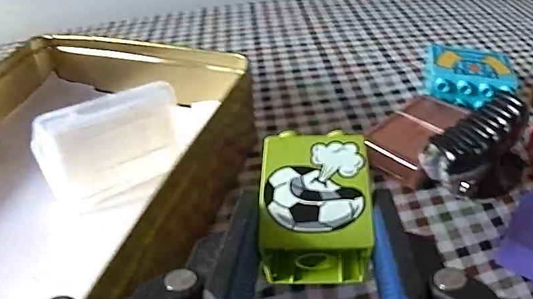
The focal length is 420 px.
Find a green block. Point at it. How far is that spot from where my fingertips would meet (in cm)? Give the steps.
Where the fingertips would meet: pixel (314, 208), depth ≈ 13.1 cm
Green block: pixel (317, 232), depth ≈ 10.8 cm
Ahead = object depth - fingertip depth = 10.8 - 13.1 = -2.3 cm
Right of the fingertips ≈ 0.1 cm
Down from the fingertips ≈ 0.1 cm
Straight-line distance = sqrt(ahead^2 + right^2 + down^2) = sqrt((-2.3)^2 + 0.1^2 + 0.1^2) = 2.3 cm
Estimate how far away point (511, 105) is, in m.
0.209
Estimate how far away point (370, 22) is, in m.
0.422
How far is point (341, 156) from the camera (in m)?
0.126
